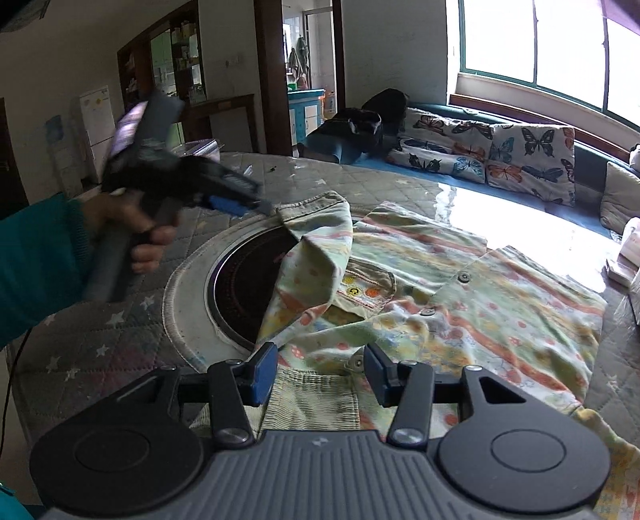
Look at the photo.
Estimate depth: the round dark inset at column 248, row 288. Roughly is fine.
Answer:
About 30 cm from the camera.
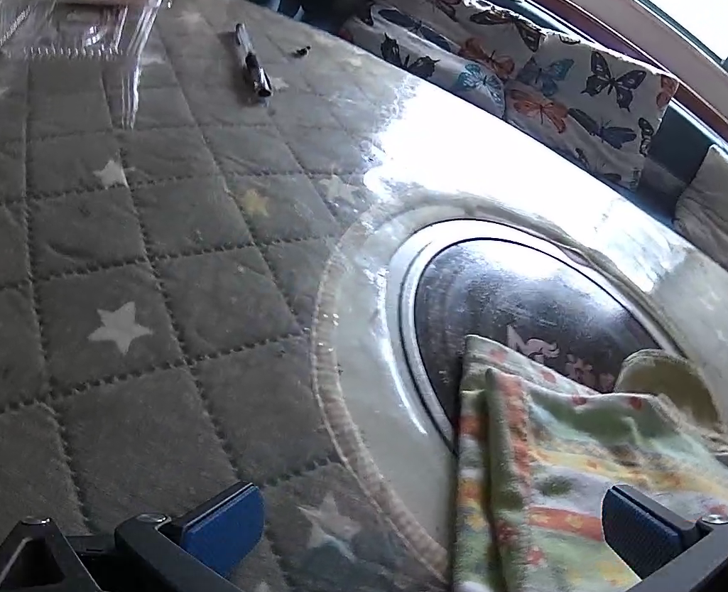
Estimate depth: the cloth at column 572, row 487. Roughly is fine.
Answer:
About 20 cm from the camera.
